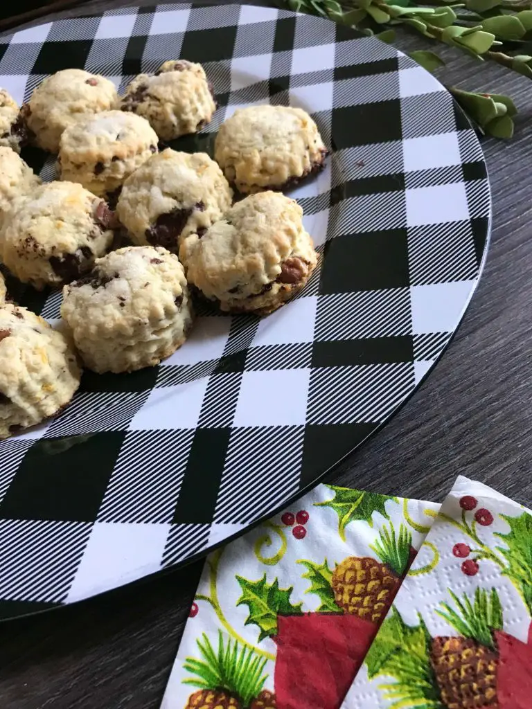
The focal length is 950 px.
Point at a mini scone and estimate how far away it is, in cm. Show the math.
Position in the image: (252, 255)
Opposite edges: (195, 285), (303, 227)
Size in pixels = √((303 − 195)² + (285 − 227)²) = 123 px
Actual size ≈ 4.8 cm
Depth = focal length × actual size / size in pixels = 950 × 4.8 / 123 = 37.1 cm
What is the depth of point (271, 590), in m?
0.311
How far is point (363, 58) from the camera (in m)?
0.464
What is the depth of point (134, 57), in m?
0.511
